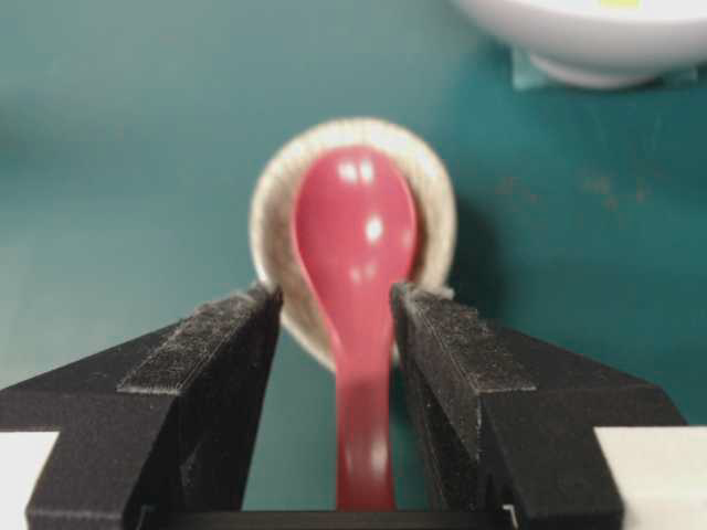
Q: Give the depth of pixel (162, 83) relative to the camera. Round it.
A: about 29 cm
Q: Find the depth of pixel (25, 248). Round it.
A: about 25 cm
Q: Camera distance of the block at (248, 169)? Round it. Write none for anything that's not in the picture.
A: none
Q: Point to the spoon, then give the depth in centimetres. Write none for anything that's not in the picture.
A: (354, 254), 21 cm
